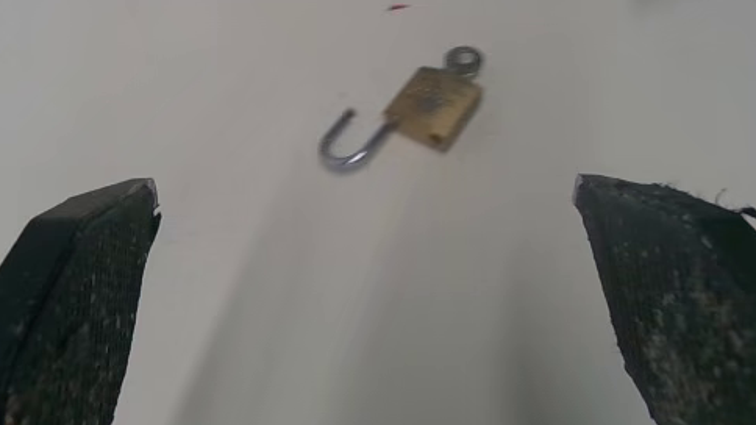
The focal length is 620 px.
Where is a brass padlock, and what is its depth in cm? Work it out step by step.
Position in the image: (436, 102)
Endpoints: (331, 168), (475, 84)
Apparent span = √((475 − 331)² + (168 − 84)²) = 167 px
True span ≈ 5.2 cm
Depth = focal length × true span ÷ apparent span = 620 × 5.2 ÷ 167 = 19.3 cm
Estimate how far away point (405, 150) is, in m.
0.187
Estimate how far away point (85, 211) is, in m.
0.078
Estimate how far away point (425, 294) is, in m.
0.159
